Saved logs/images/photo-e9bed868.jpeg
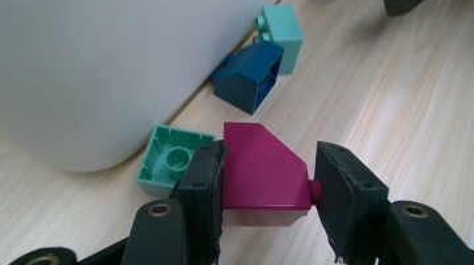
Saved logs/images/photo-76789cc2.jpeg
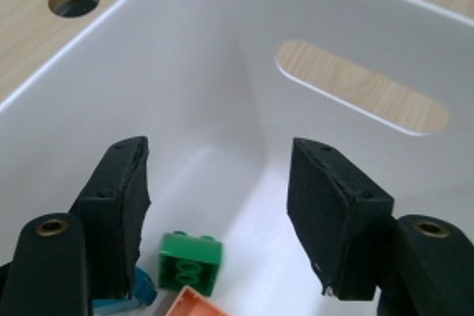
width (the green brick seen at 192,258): 32 millimetres
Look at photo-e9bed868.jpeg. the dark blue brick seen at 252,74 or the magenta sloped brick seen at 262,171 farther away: The dark blue brick
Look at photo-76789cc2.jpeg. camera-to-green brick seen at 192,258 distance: 186 millimetres
